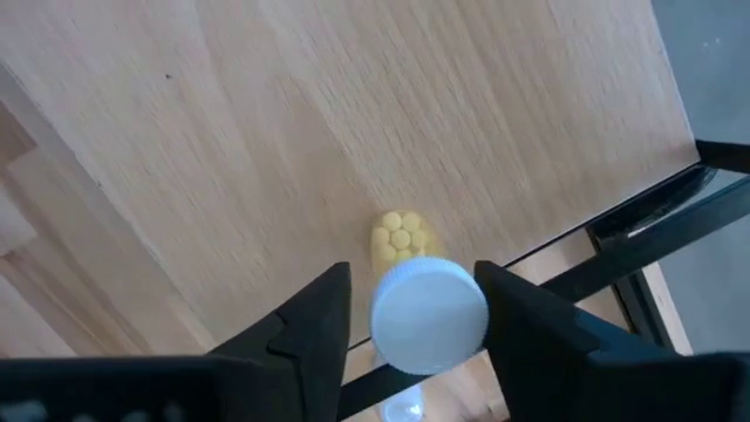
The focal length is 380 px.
A grasp on the white cap located at (428, 315) requires a jaw opening of about 26 mm.
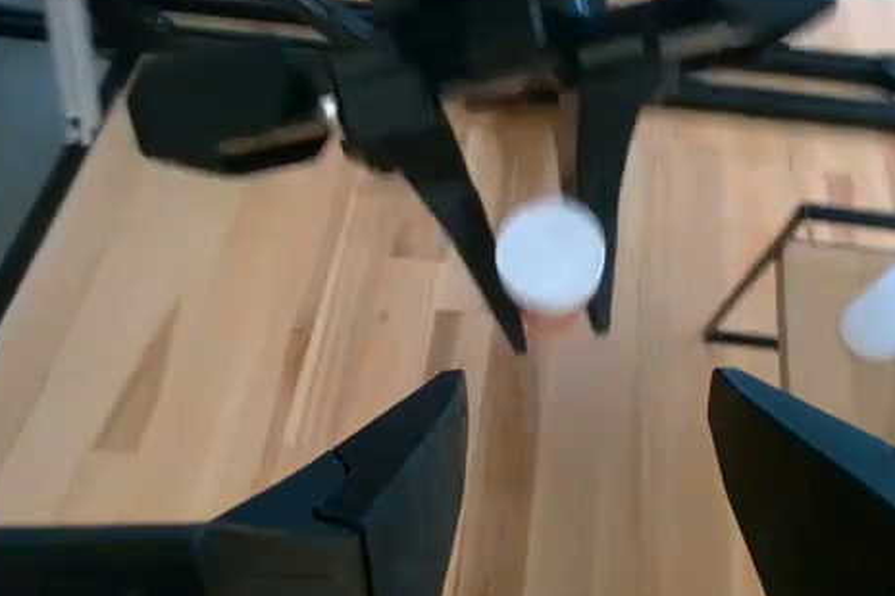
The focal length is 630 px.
A grasp on the held bottle located at (551, 256) requires a jaw opening of about 31 mm.
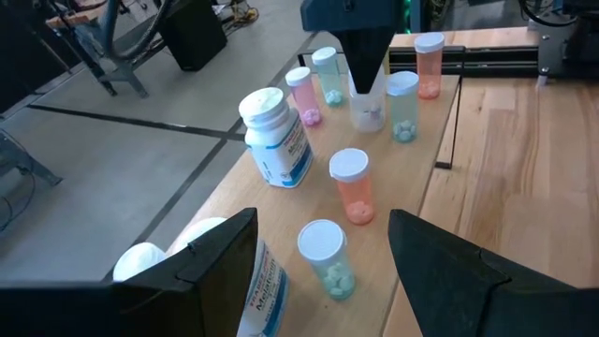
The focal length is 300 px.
A grasp on the pink vial located at (353, 185) requires a jaw opening of about 23 mm.
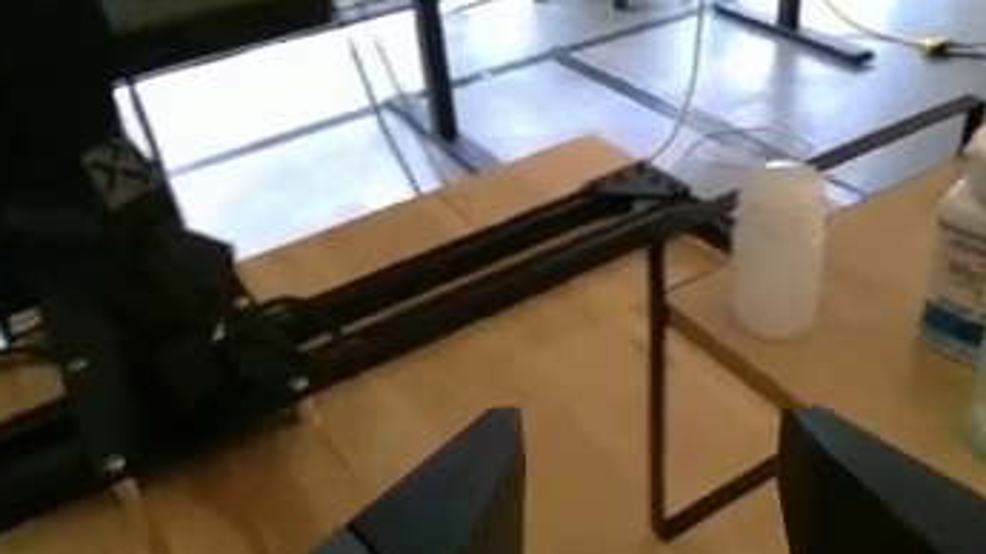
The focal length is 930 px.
A grasp on the white bottle located at (781, 238) requires a jaw opening of about 36 mm.
